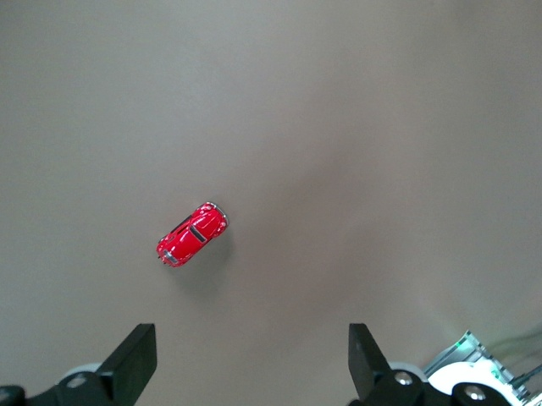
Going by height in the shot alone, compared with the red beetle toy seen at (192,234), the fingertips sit lower.
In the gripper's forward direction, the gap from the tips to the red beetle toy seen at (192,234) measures 27.6 cm.
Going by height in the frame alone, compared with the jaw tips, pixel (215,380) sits lower.
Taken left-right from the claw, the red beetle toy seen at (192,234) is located 9.8 cm to the left.
